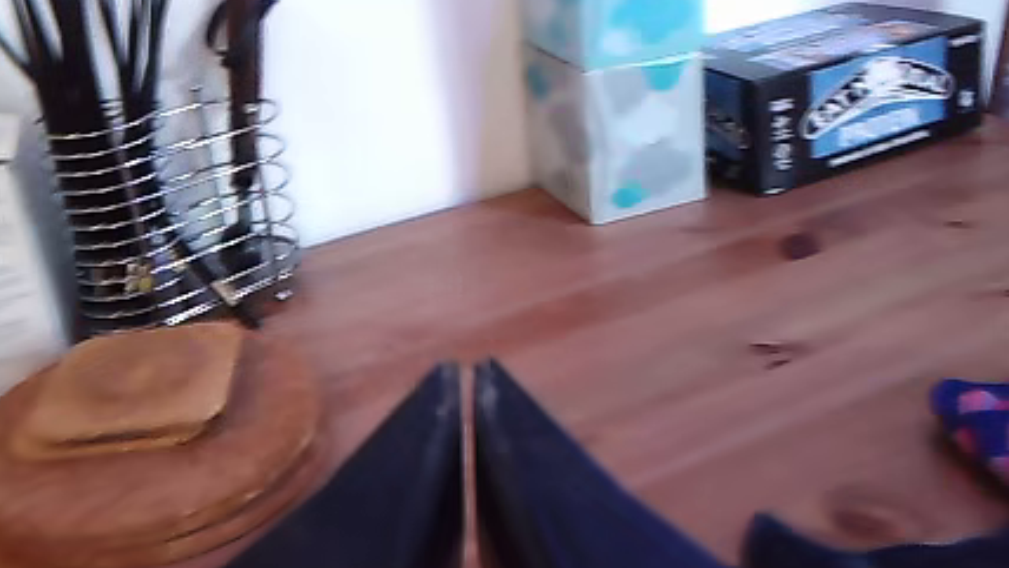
Say the depth of the protein-bar box seen at column 821, row 93. Roughly is fine. About 81 centimeters
Sanity check: how long is the protein-bar box seen at column 821, row 93 really? Roughly is fine. About 24 centimeters
